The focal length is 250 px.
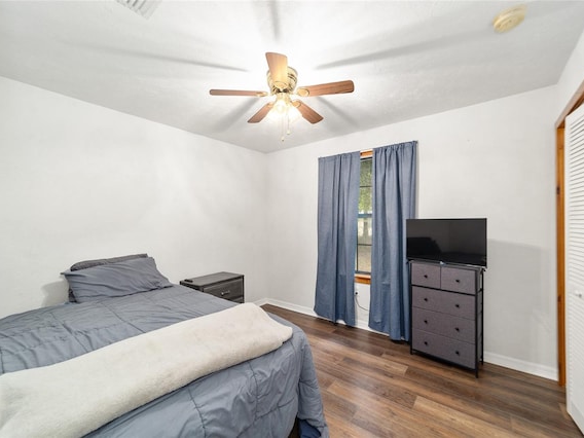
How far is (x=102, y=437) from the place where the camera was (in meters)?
0.88

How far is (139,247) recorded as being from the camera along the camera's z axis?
2.88m

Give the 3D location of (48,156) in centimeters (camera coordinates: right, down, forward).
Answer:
(-221, -56, 231)

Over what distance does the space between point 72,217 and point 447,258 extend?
3.65 metres

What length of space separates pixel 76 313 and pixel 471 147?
3.84 metres

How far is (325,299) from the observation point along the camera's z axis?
3525 millimetres

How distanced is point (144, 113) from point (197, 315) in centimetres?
228

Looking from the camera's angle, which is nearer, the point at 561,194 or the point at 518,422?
the point at 518,422

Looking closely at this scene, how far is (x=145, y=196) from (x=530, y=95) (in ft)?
13.2

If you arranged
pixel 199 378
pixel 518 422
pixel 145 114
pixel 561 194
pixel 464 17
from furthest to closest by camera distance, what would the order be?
1. pixel 145 114
2. pixel 561 194
3. pixel 518 422
4. pixel 464 17
5. pixel 199 378

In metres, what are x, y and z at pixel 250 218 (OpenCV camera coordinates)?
(-0.67, -0.01, 4.12)

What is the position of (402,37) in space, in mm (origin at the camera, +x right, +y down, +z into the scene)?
(715, -1171, 1626)

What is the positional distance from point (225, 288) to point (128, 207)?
4.73 ft

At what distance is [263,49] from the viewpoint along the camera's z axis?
1743 millimetres

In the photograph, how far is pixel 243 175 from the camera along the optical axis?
13.1 feet

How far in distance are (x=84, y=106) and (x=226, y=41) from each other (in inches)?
71.8

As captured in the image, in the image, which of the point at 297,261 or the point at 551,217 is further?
the point at 297,261

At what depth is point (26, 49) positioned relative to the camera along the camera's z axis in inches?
70.3

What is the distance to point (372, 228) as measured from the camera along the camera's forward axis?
124 inches

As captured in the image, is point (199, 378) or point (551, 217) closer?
point (199, 378)

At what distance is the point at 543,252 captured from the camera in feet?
7.37

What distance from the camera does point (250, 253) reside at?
4115mm

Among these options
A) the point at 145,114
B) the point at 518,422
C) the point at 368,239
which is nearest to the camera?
the point at 518,422
